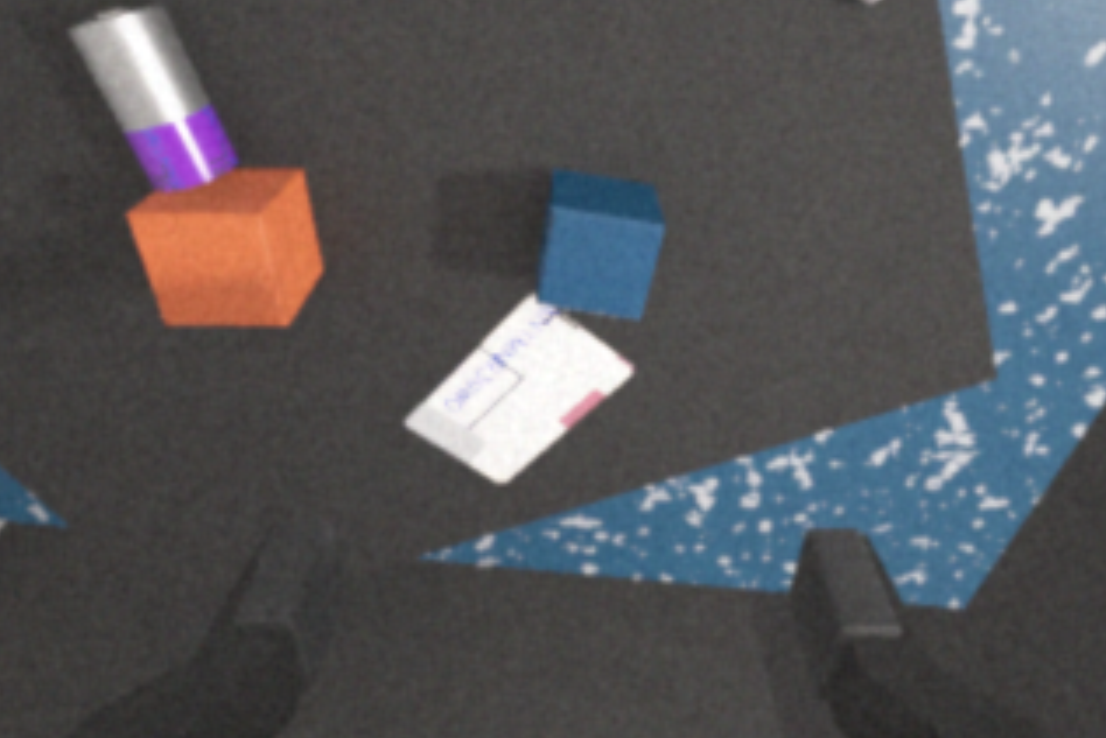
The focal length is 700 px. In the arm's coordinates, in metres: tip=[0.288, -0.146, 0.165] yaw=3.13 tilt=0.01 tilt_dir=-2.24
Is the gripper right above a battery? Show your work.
Battery: pixel (155, 96)
Spot straight below the gripper: (568, 262)
Gap right in the picture ≈ -0.121 m
Gap up in the picture ≈ 0.048 m
Picture right, in the arm's axes = (cos(yaw), sin(yaw)) = (cos(3.13), sin(3.13)) = (-1.000, 0.012)
Picture up, in the arm's axes = (-sin(yaw), cos(yaw)) = (-0.012, -1.000)
Move = gap right × picture right + gap up × picture up = -0.121 × (-1.000, 0.012) + 0.048 × (-0.012, -1.000) = (0.120, -0.049) m
Target = tip + move = (0.288, -0.146) + (0.120, -0.049) = (0.408, -0.195) m
Distance to move = √(0.120² + (-0.049)²) = 0.130 m
Lined up (within 0.02 m)? 0.130 ≥ 0.02, so no
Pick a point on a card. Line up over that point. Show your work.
Card: pixel (519, 389)
Spot straight below the gripper: (568, 262)
Gap right in the picture ≈ -0.019 m
Gap up in the picture ≈ -0.078 m
Picture right, in the arm's axes = (cos(yaw), sin(yaw)) = (cos(3.13), sin(3.13)) = (-1.000, 0.012)
Picture up, in the arm's axes = (-sin(yaw), cos(yaw)) = (-0.012, -1.000)
Move = gap right × picture right + gap up × picture up = -0.019 × (-1.000, 0.012) + (-0.078) × (-0.012, -1.000) = (0.020, 0.078) m
Target = tip + move = (0.288, -0.146) + (0.020, 0.078) = (0.308, -0.068) m
Distance to move = √(0.020² + 0.078²) = 0.081 m
Lined up already (within 0.02 m)? 0.081 ≥ 0.02, so no
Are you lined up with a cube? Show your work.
Cube: pixel (600, 243)
Spot straight below the gripper: (568, 262)
Gap right in the picture ≈ 0.009 m
Gap up in the picture ≈ 0.007 m
Picture right, in the arm's axes = (cos(yaw), sin(yaw)) = (cos(3.13), sin(3.13)) = (-1.000, 0.012)
Picture up, in the arm's axes = (-sin(yaw), cos(yaw)) = (-0.012, -1.000)
Move = gap right × picture right + gap up × picture up = 0.009 × (-1.000, 0.012) + 0.007 × (-0.012, -1.000) = (-0.009, -0.007) m
Target = tip + move = (0.288, -0.146) + (-0.009, -0.007) = (0.279, -0.153) m
Distance to move = √((-0.009)² + (-0.007)²) = 0.011 m
Lined up (within 0.02 m)? 0.011 < 0.02, so yes
